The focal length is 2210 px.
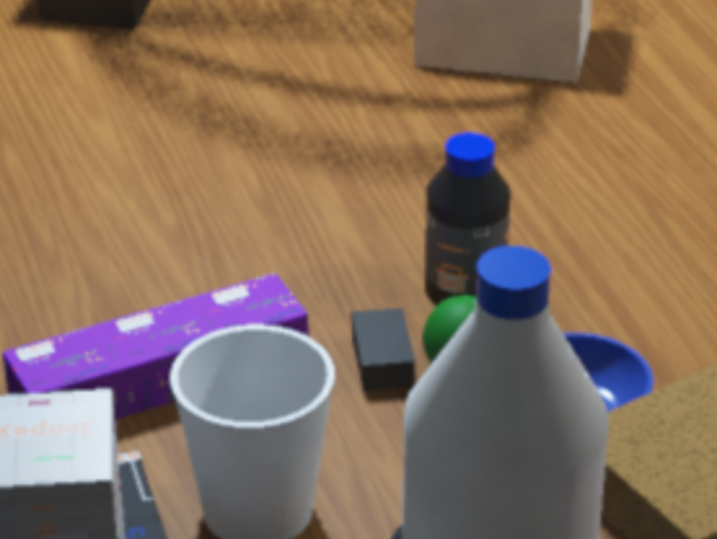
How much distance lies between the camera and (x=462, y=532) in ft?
3.058

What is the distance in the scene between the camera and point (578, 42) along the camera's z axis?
62.86 inches

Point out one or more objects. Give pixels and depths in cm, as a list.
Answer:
- block [384, 348]: 133.0 cm

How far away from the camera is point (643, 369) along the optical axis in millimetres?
1302

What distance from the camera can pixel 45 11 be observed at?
1.684m

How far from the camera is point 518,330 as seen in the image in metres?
0.899

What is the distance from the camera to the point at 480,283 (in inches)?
35.35

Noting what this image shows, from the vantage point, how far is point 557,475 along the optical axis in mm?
913
